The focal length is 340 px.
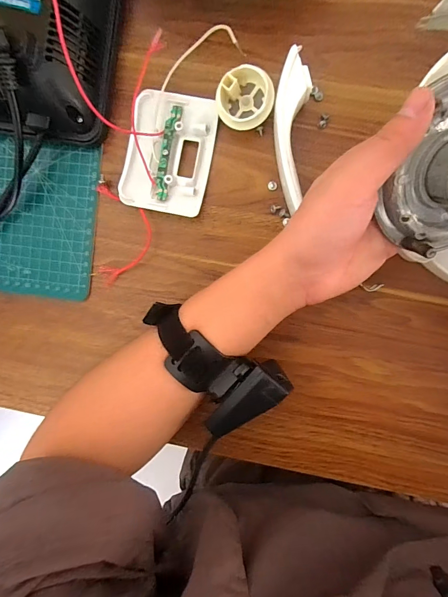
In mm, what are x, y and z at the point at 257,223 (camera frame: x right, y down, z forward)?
(30, -66, 302)

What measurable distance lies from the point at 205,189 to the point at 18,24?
0.17 meters

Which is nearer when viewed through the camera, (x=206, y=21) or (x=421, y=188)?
(x=421, y=188)

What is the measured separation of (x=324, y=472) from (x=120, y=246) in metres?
0.28

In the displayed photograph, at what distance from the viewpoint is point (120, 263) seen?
1.015 feet

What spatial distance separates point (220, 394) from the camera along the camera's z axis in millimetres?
255

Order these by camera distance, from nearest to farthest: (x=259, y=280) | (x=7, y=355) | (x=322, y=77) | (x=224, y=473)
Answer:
(x=259, y=280) < (x=322, y=77) < (x=7, y=355) < (x=224, y=473)

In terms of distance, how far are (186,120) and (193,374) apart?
213 millimetres

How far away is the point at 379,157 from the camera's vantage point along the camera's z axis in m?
0.18

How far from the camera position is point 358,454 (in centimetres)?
30.6

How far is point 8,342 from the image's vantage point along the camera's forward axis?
323mm

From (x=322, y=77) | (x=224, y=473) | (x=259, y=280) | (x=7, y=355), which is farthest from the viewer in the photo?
(x=224, y=473)

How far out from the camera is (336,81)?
29.4 cm

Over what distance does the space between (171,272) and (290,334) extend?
120 millimetres

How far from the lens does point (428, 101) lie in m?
0.18

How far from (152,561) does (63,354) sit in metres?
0.20

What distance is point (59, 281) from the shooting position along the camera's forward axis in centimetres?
31.4

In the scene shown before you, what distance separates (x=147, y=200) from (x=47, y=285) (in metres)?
0.12

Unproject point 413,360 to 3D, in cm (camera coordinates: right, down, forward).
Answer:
(16.6, 5.4, 29.9)

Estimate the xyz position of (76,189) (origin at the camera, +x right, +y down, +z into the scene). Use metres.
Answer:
(-0.134, -0.098, 0.310)

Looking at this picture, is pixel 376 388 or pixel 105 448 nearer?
pixel 105 448

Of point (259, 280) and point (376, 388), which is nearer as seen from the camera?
point (259, 280)

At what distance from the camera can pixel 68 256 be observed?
0.31m
